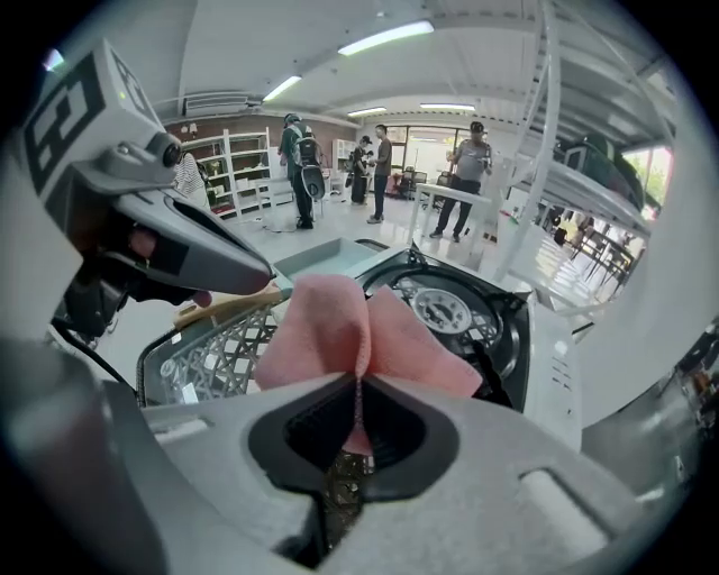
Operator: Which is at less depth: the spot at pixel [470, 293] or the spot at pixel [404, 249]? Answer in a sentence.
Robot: The closer one is the spot at pixel [470, 293].
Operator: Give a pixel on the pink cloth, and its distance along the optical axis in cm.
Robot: [361, 327], 12.3 centimeters
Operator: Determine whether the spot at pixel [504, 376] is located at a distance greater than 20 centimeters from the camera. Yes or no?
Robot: No
